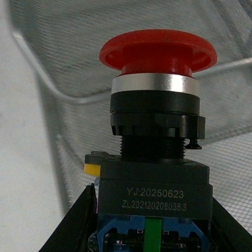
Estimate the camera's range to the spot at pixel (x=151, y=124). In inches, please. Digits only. 3.1
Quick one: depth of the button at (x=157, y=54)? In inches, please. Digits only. 3.1
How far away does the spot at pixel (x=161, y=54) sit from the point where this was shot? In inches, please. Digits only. 3.1
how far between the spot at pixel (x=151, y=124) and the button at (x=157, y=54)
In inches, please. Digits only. 0.8
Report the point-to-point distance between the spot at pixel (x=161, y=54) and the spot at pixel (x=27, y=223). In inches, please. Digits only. 10.3
